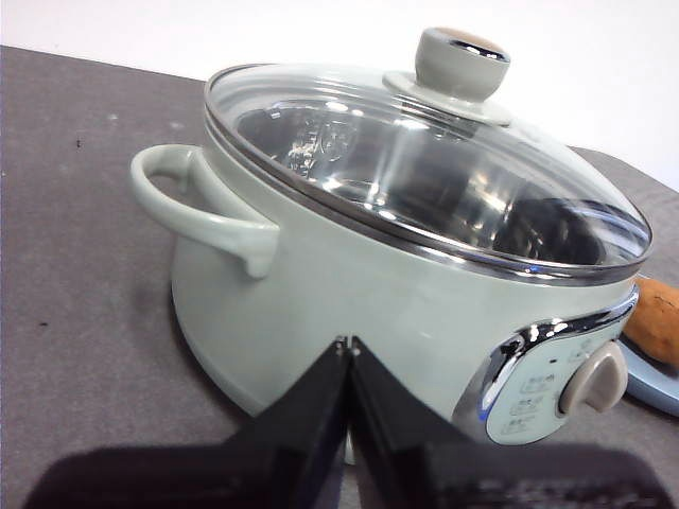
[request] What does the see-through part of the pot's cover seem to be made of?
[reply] Clear glass
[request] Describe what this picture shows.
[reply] A pale green electric cooking pot with a clear lid sits on a dark grey surface, with part of a blue plate holding a brownish-orange item behind it and dark gripper fingers in the foreground.
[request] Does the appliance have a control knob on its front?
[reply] Yes, it does.
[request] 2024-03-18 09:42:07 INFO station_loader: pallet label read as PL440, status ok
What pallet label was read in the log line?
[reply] PL440
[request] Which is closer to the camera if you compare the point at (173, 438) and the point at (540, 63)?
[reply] The point at (173, 438)
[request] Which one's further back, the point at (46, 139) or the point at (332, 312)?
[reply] The point at (46, 139)
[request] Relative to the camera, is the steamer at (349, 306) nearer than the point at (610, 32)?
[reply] Yes
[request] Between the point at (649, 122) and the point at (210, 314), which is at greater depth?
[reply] The point at (649, 122)
